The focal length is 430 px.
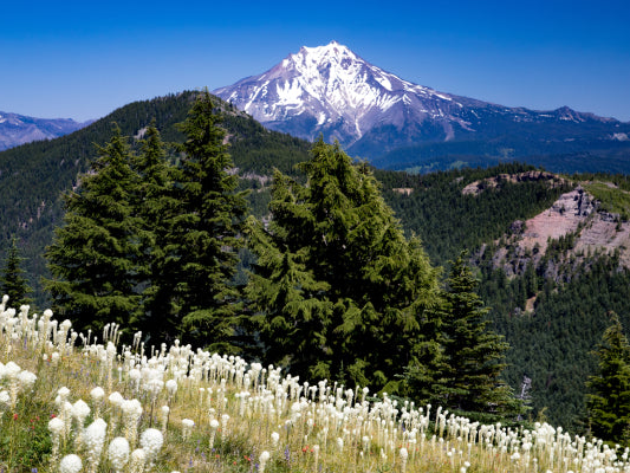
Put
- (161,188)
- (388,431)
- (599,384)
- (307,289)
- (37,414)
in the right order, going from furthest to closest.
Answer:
(599,384) → (161,188) → (307,289) → (388,431) → (37,414)

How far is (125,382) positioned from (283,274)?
30.9 ft

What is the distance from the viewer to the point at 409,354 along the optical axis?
1760 centimetres

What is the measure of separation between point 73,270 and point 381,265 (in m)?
15.5

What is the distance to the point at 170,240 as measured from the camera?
19852mm

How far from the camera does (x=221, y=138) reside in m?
21.3

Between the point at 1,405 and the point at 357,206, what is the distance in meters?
15.5

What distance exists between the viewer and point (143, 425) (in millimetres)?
4814

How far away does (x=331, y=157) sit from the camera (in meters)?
17.4

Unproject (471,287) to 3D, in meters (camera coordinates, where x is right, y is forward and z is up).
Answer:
(6.44, 17.79, -2.12)

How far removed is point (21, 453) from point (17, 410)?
40.2 inches

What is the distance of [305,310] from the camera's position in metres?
15.0

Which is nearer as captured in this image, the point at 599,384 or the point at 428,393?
the point at 428,393

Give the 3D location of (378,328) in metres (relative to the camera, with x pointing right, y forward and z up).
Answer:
(2.45, 16.57, -3.51)

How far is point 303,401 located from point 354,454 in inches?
42.1

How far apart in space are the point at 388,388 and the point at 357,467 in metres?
10.3

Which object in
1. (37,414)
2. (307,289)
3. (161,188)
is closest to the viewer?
(37,414)

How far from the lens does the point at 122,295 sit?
2163 centimetres

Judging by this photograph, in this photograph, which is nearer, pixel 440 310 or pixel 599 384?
pixel 440 310

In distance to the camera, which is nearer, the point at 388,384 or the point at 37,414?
the point at 37,414

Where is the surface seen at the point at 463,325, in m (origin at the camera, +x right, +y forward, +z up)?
(6.00, 17.36, -3.59)

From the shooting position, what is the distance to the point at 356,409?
7.42 meters

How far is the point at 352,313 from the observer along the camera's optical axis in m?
15.4
